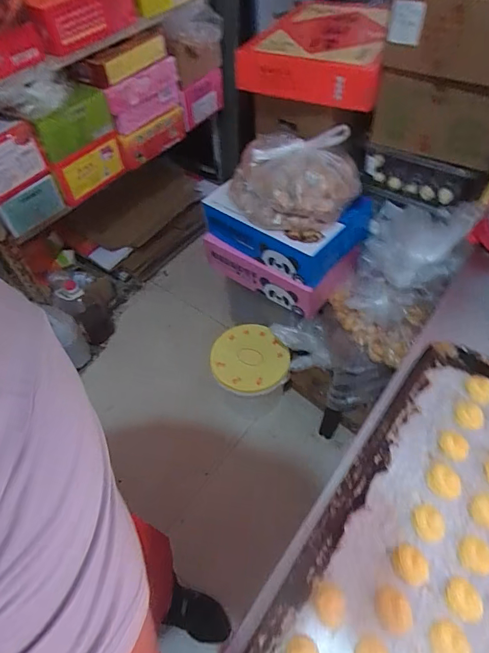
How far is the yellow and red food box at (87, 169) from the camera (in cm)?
139.2
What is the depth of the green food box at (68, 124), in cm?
127.6
